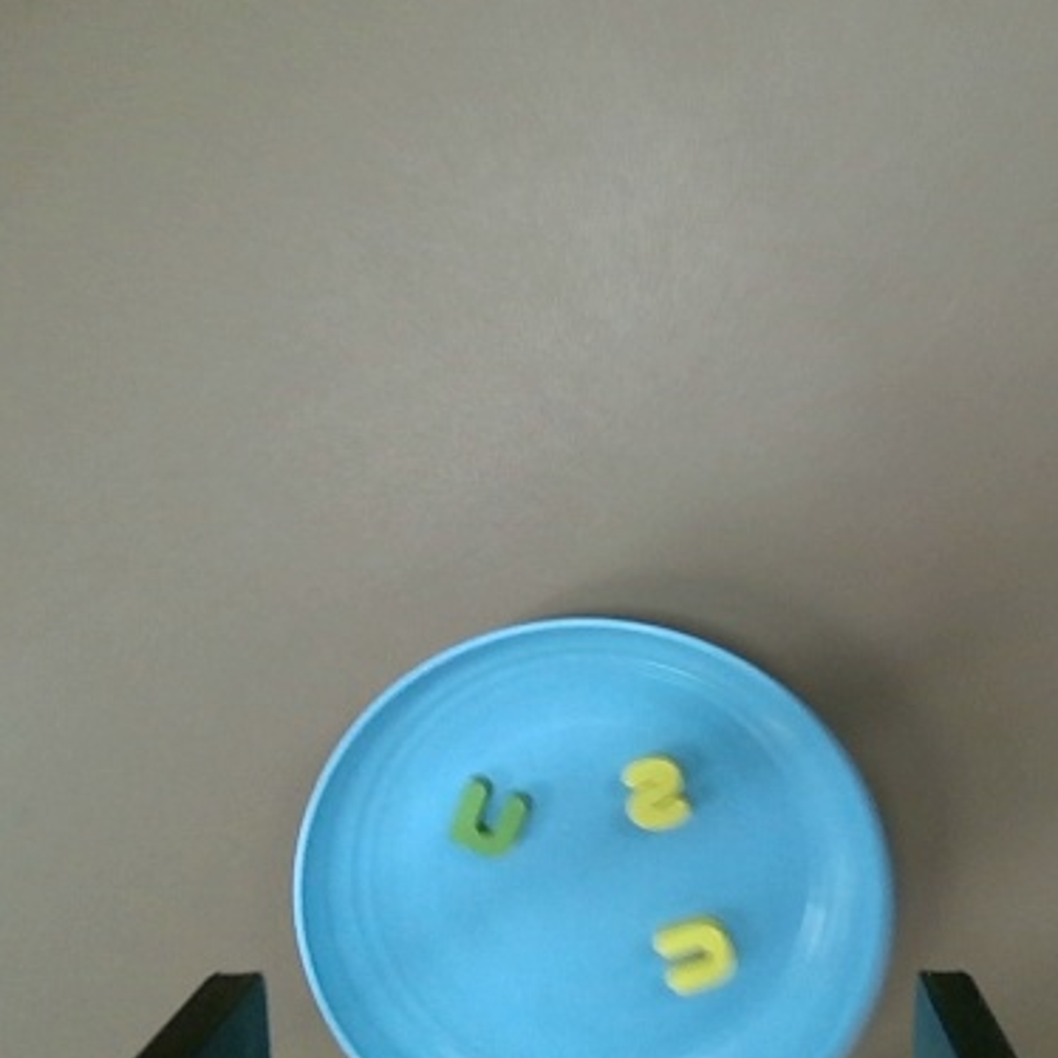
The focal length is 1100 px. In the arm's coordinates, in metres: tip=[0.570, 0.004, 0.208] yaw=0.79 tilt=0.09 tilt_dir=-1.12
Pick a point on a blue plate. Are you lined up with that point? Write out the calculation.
Blue plate: at (496, 991)
Going straight down, the gripper lands at: (652, 664)
Error right in the picture ≈ -0.059 m
Error up in the picture ≈ -0.120 m
Picture right, in the arm's axes = (cos(yaw), sin(yaw)) = (cos(0.79), sin(0.79)) = (0.704, 0.710)
Picture up, in the arm's axes = (-sin(yaw), cos(yaw)) = (-0.710, 0.704)
Move = error right × picture right + error up × picture up = -0.059 × (0.704, 0.710) + (-0.120) × (-0.710, 0.704) = (0.044, -0.126) m
New position = tip + move = (0.570, 0.004) + (0.044, -0.126) = (0.614, -0.122) m
Length of the move = √(0.044² + (-0.126)²) = 0.133 m
Lined up (within 0.02 m)? 0.133 ≥ 0.02, so no
